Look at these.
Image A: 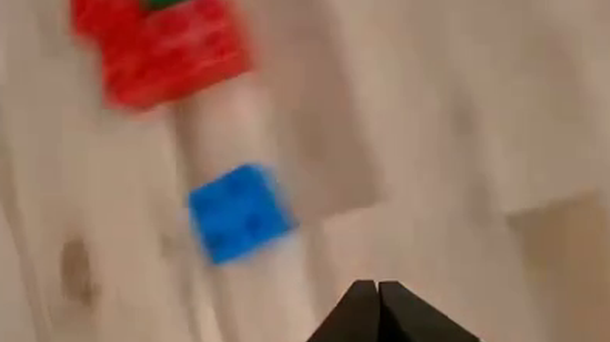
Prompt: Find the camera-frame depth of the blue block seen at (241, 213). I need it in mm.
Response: The blue block seen at (241, 213) sits about 206 mm away.

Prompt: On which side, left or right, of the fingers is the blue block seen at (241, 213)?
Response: Left, judging by the image.

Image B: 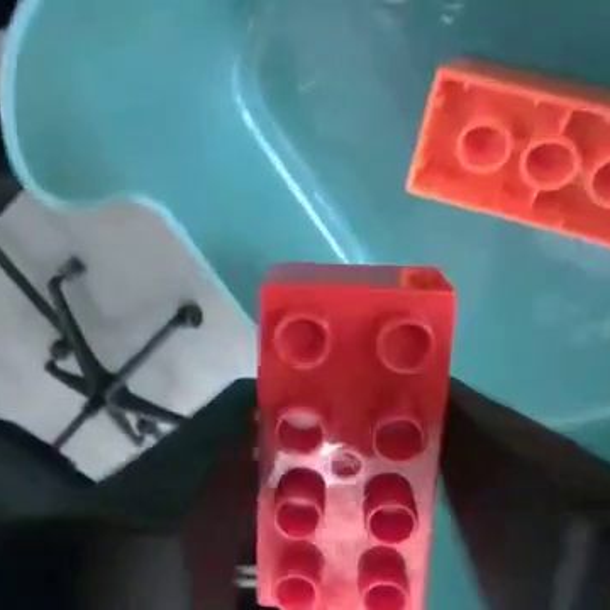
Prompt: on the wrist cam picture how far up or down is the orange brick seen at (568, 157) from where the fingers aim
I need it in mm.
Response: 44 mm up in the wrist view.

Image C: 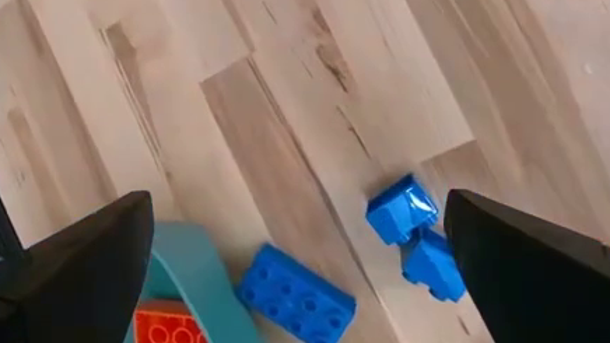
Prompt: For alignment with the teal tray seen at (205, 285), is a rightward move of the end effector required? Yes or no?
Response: No.

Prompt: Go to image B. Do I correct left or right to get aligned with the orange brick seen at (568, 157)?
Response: Right.

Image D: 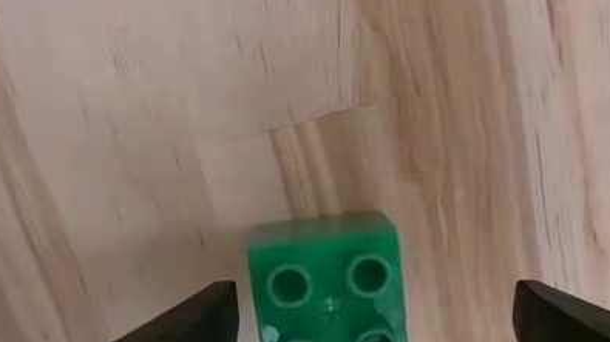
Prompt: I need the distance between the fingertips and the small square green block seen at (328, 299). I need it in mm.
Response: Estimated at 12 mm.

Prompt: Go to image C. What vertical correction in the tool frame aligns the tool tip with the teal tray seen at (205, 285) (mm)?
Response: Around 109 mm down, I think.

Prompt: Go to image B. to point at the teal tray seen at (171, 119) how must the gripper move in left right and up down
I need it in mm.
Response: Adjust 48 mm to the left and 50 mm up.

